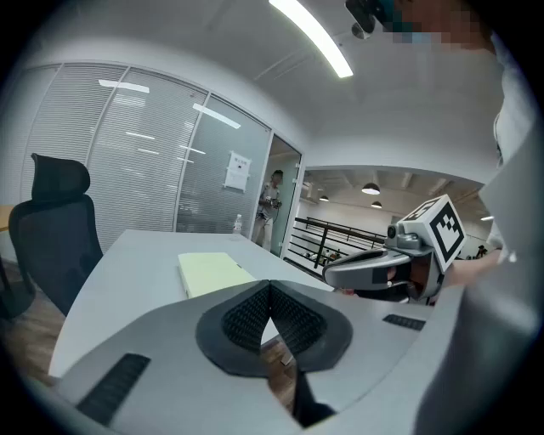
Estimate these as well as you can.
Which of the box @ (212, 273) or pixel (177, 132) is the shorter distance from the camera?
I'd say the box @ (212, 273).

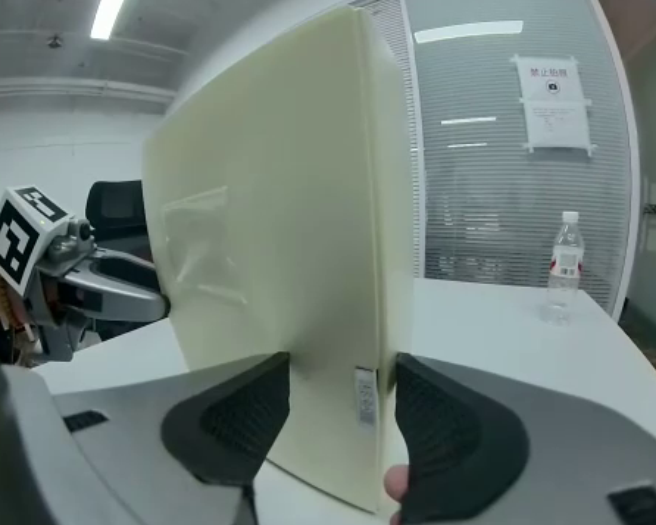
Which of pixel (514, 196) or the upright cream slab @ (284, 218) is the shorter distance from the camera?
I'd say the upright cream slab @ (284, 218).

